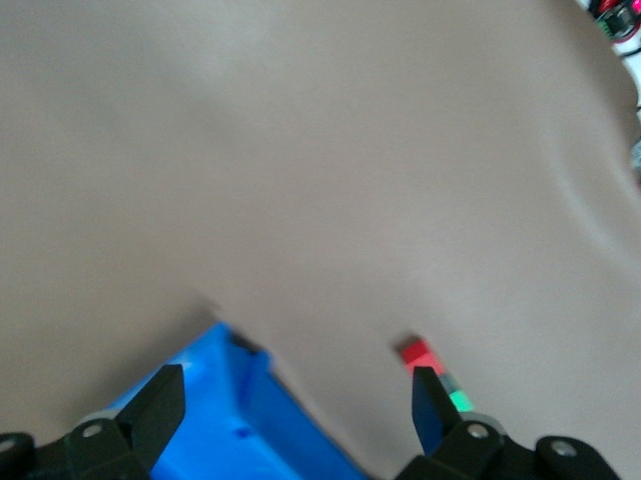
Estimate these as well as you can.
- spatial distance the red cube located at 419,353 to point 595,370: 23 cm
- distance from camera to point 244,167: 45 cm
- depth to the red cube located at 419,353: 49 cm
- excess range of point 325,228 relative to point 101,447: 37 cm
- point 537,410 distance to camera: 51 cm
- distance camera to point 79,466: 9 cm
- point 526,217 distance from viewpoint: 46 cm
